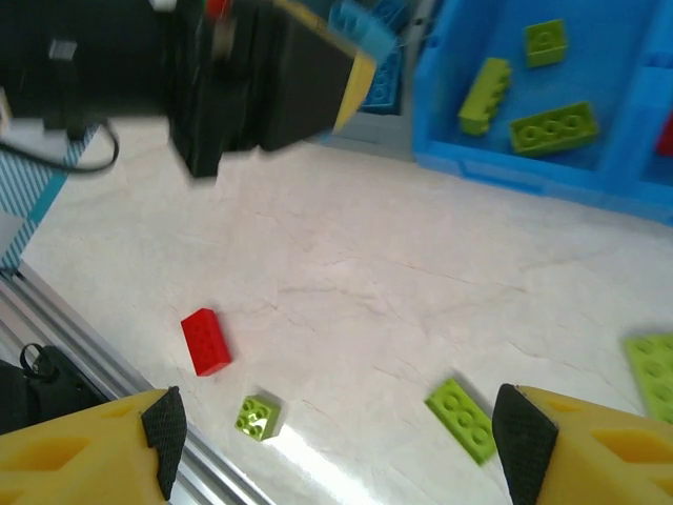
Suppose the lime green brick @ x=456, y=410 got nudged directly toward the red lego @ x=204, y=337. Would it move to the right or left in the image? Left.
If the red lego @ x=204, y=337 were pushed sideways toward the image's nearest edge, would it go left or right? Left.
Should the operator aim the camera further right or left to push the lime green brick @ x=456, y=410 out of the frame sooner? Left.
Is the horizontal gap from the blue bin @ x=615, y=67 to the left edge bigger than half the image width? Yes.
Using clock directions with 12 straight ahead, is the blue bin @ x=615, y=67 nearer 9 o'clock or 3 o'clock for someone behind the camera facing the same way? 3 o'clock.
